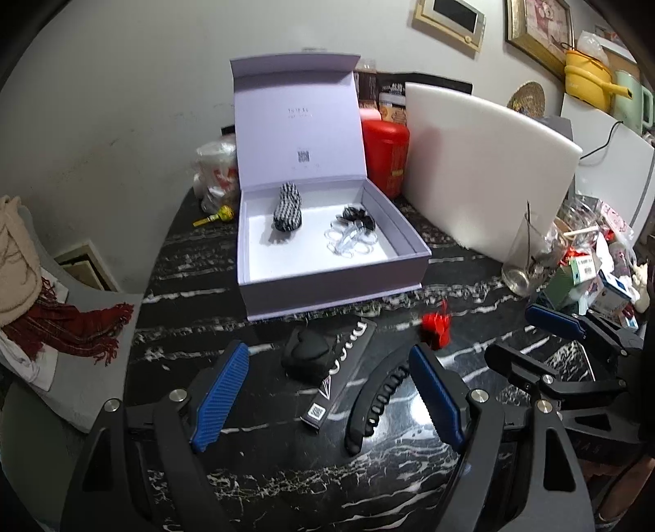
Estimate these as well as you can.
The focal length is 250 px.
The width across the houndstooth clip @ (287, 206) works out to 0.041 m.
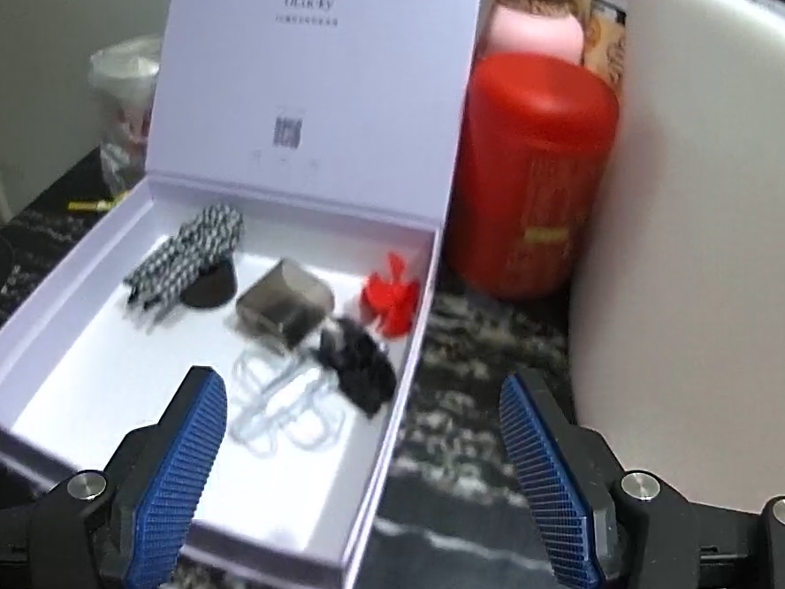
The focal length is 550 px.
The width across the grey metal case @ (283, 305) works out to 0.055 m.
